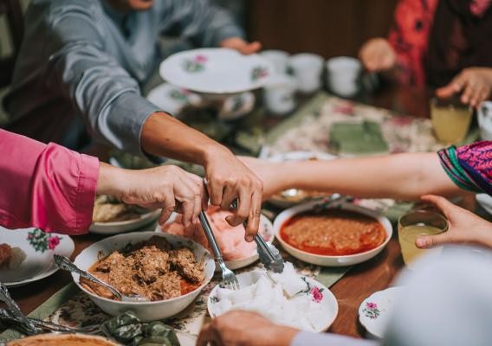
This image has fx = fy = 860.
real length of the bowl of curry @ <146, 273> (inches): 8
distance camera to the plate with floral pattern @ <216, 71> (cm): 188
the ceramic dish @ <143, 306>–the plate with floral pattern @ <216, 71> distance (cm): 78
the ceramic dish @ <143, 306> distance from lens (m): 1.21
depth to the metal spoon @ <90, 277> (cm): 126
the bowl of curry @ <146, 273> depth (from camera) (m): 1.27
